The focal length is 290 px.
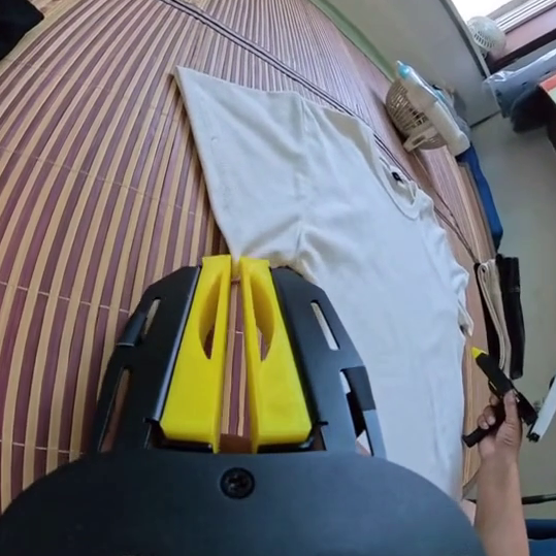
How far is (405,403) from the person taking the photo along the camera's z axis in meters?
0.360

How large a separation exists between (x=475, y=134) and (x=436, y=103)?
1.505 m

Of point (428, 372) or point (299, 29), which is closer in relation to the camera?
point (428, 372)

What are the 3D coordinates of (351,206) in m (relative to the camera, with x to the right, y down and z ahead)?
(0.090, -0.084, 0.345)

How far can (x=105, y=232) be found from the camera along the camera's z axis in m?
0.151

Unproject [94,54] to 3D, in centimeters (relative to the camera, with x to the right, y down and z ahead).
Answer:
(-14.9, -19.3, 16.8)

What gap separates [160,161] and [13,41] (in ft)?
0.525

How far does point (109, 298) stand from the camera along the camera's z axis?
144 millimetres

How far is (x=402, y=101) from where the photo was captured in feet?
2.515

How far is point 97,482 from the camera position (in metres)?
0.041

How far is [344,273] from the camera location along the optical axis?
0.978ft

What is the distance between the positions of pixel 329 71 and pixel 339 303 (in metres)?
0.510

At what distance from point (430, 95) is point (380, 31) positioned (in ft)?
2.963

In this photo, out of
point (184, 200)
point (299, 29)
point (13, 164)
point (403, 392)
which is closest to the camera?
point (13, 164)

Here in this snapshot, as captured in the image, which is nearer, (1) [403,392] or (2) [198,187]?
(2) [198,187]

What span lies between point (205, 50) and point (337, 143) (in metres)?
0.209

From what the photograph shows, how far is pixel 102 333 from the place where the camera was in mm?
137

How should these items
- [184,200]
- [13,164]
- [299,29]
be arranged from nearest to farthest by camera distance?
[13,164], [184,200], [299,29]

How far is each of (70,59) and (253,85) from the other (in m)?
0.216

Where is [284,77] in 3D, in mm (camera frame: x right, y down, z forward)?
(20, -292, 371)

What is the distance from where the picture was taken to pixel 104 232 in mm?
150

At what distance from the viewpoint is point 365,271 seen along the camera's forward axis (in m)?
0.332
